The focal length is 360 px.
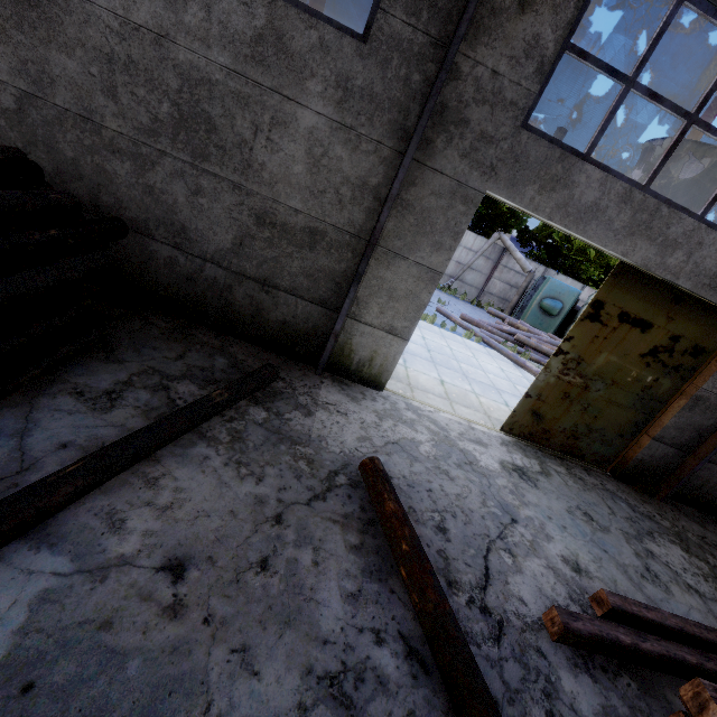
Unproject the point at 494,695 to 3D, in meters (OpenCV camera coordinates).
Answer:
(1.16, 2.88, 3.06)

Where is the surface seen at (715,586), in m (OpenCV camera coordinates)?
(5.81, 3.71, 5.84)

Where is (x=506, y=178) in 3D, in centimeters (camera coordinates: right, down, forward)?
(225, -273, 544)

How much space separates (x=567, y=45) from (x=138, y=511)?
751cm

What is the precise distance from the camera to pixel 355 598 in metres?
3.30

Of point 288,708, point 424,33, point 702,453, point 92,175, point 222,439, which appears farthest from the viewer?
point 702,453

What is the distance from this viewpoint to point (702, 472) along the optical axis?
780cm

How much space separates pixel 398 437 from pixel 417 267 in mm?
2854

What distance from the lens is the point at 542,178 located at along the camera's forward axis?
544cm

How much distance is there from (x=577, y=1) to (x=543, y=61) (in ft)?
2.20

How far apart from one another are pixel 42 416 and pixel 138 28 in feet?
16.7

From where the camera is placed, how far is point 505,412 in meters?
9.01

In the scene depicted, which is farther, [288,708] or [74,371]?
[74,371]

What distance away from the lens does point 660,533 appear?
662cm

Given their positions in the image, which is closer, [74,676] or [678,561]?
[74,676]

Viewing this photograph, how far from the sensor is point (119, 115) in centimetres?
515

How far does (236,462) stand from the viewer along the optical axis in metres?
4.12

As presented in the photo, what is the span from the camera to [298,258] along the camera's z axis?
19.6 ft

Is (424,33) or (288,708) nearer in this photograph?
(288,708)

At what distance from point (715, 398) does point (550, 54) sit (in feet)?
22.7

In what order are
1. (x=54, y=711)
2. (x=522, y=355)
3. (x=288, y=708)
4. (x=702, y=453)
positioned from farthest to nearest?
(x=522, y=355), (x=702, y=453), (x=288, y=708), (x=54, y=711)

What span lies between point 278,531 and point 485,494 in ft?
11.1

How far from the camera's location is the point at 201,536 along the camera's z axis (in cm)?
323
